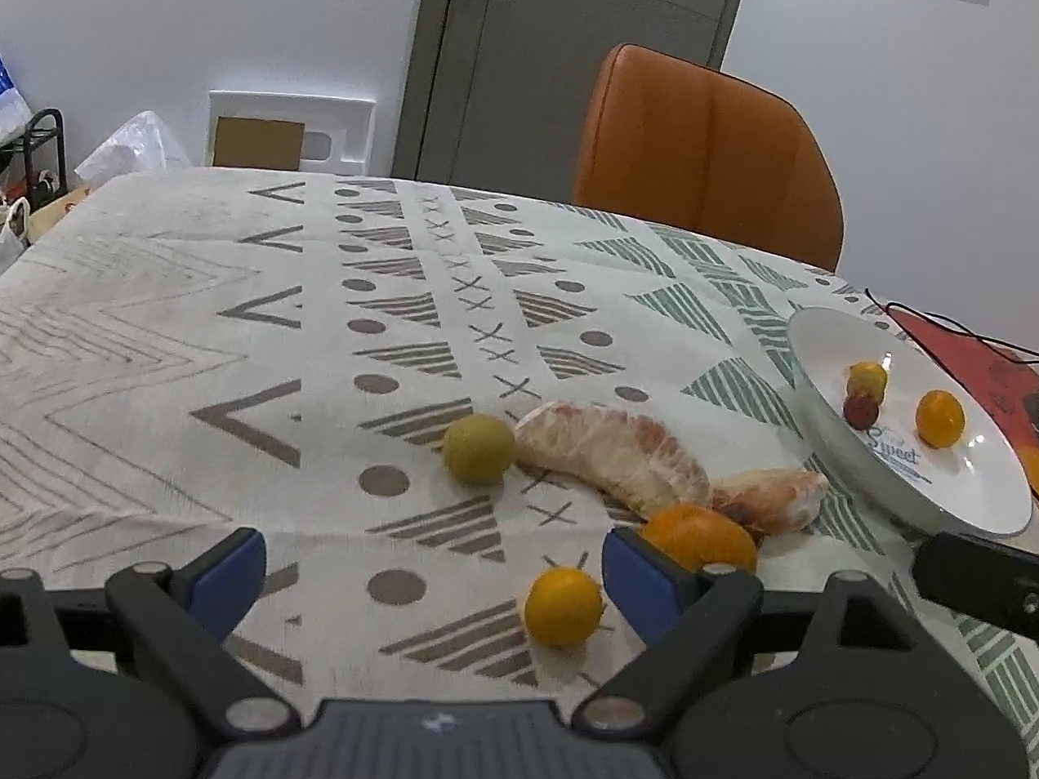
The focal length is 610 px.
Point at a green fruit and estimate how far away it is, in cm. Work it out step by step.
Location: (477, 442)
Edge pixels: (442, 450), (515, 450)
Apparent span = 515 - 442 = 73 px
True span ≈ 2.7 cm
Depth = focal length · true span / apparent span = 610 · 2.7 / 73 = 22.6 cm
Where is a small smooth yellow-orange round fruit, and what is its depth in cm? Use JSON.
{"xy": [564, 604], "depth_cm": 17.2}
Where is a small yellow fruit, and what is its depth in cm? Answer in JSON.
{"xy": [940, 416], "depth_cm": 29.6}
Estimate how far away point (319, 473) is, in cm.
21.8
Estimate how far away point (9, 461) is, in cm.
18.6
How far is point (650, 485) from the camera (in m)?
0.229
